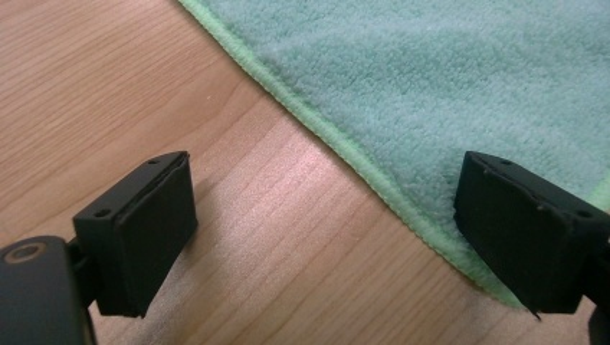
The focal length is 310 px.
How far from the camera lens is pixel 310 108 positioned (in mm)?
107

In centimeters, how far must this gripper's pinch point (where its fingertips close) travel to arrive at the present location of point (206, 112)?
5.1

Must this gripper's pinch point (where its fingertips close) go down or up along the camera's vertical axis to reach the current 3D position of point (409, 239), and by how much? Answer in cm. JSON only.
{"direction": "down", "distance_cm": 1.9}

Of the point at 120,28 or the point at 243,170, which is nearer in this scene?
the point at 243,170

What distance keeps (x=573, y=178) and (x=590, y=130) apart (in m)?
0.020

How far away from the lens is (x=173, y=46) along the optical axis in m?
0.122

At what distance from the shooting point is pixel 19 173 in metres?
0.103

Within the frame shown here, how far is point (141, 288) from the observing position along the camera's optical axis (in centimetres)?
6.6

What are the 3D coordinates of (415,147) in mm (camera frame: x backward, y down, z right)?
(-98, -8, 34)

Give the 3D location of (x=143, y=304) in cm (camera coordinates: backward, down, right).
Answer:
(-6.6, 2.8, -3.5)

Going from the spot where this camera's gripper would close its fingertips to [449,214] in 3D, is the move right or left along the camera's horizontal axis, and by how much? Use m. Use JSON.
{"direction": "right", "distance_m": 0.033}

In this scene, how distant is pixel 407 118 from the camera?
10.1 centimetres

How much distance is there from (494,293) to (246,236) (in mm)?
76

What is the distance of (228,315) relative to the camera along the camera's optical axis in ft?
0.293

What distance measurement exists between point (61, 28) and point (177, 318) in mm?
123

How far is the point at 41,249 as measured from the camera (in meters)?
0.061

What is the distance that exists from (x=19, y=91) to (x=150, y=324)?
9.9cm

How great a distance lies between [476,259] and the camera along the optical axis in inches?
3.68

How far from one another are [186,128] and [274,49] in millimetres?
44

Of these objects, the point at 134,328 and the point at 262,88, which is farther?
the point at 262,88

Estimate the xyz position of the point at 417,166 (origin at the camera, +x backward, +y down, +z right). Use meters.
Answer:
(-0.096, -0.002, 0.035)

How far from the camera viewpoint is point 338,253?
96 millimetres

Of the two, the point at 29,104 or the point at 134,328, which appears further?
the point at 29,104

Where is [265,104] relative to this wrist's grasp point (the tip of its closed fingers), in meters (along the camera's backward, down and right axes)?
(-0.002, -0.027, -0.024)

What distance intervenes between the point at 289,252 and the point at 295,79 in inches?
2.39
